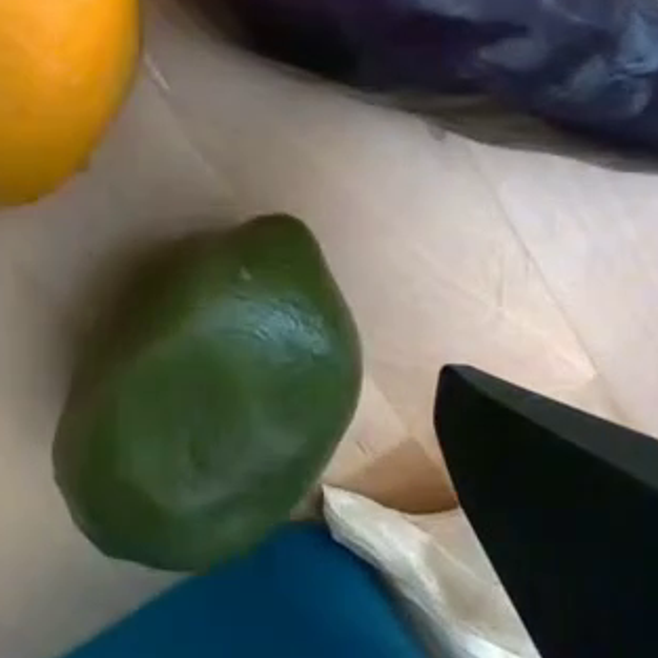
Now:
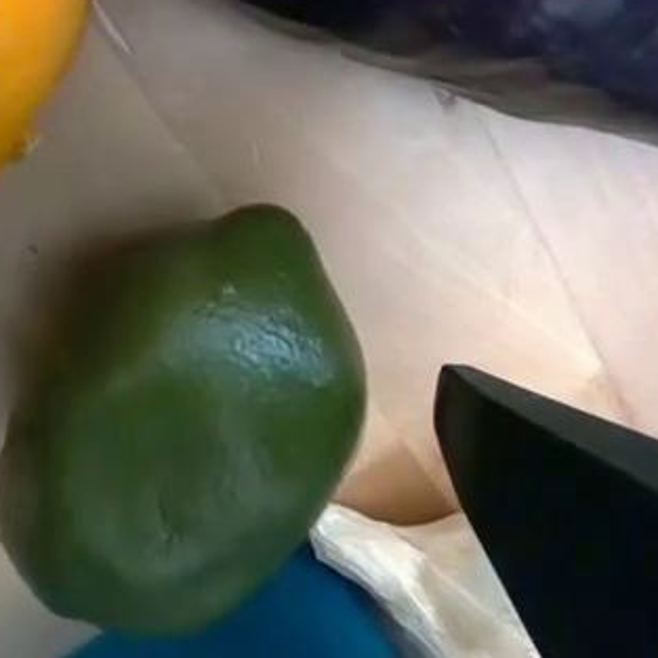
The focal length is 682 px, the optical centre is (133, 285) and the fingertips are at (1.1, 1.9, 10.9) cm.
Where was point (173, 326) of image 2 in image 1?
[200, 304]
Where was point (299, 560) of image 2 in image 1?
[314, 537]
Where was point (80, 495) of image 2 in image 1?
[123, 440]
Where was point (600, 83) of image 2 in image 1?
[540, 113]
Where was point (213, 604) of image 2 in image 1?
[233, 539]
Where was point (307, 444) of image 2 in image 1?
[310, 400]
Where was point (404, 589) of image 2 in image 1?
[411, 567]
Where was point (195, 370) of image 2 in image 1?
[218, 338]
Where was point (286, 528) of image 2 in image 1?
[294, 472]
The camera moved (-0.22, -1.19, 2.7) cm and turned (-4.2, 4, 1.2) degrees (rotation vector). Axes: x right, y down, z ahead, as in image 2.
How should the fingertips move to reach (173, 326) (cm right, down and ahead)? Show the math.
Same point in image 1: (200, 304)
Lens distortion: small
Corrected for the turn = (200, 304) rotated by (4.2, -4, -1.2) degrees = (152, 253)
Parallax in y = 253 - 326 = -73 px
Pixels from centre = 253 - 285 = -32 px
Depth = (focal length * move down - pixels from centre * move ahead) / parallax = (682 * (-1.19) - (-32) * 2.7) / (-73) = (-811.58 - (-86.4)) / (-73) = -725.18 / (-73) = 9.9 cm
Right of the camera = (x - centre x) * depth / focal length = (173 - 133) * 9.9 / 682 = 0.6 cm
Down from the camera = (y - centre y) * depth / focal length = (326 - 285) * 9.9 / 682 = 0.6 cm
Offset = (right, down, depth) - fingertips = (0.6, 0.6, 9.9) - (1.1, 1.9, 10.9) = (-0.5, -1.3, -1.0) cm
If I closed now, would that point be between the fingertips? maybe
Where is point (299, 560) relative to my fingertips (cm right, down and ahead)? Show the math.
Same point in image 1: (314, 537)
Lens distortion: small
Corrected for the turn = (314, 537) rotated by (4.2, -4, -1.2) degrees = (265, 475)
Parallax in y = 475 - 560 = -85 px
Pixels from centre = 475 - 285 = 190 px
Depth = (focal length * move down - pixels from centre * move ahead) / parallax = (682 * (-1.19) - 190 * 2.7) / (-85) = (-811.58 - 513) / (-85) = -1324.58 / (-85) = 15.6 cm
Right of the camera = (x - centre x) * depth / focal length = (299 - 133) * 15.6 / 682 = 3.8 cm
Down from the camera = (y - centre y) * depth / focal length = (560 - 285) * 15.6 / 682 = 6.3 cm
Offset = (right, down, depth) - fingertips = (3.8, 6.3, 15.6) - (1.1, 1.9, 10.9) = (2.7, 4.4, 4.7) cm
If I closed now, would that point be between the fingertips? no
